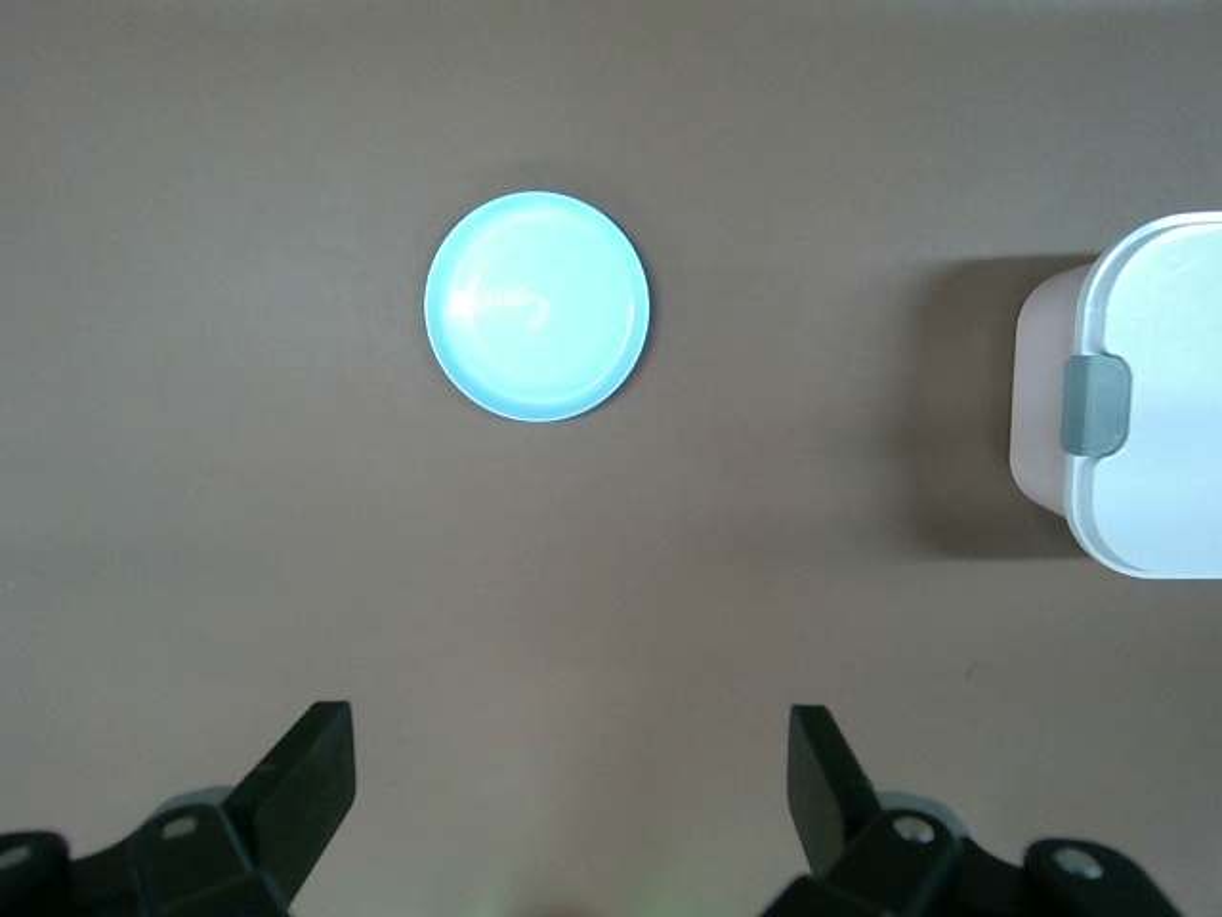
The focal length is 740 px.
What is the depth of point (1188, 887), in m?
0.699
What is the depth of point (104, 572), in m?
0.670
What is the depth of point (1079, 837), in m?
0.693
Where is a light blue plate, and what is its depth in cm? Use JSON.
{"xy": [537, 295], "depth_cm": 61.6}
